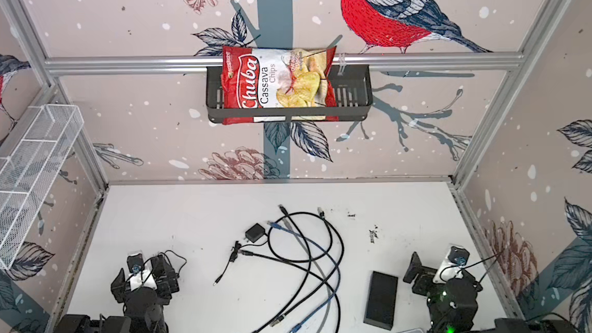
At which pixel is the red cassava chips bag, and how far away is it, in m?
(252, 77), 0.908 m
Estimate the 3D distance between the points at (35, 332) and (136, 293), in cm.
40.1
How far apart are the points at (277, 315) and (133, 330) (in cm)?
35.9
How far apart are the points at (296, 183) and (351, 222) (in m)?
0.258
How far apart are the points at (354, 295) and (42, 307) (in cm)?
80.0
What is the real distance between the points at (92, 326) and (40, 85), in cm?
73.7
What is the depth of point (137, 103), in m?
1.082
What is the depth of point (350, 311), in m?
0.943
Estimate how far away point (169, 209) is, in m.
1.181
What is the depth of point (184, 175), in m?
1.284
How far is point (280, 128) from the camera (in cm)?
115.9
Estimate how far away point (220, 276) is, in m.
0.997
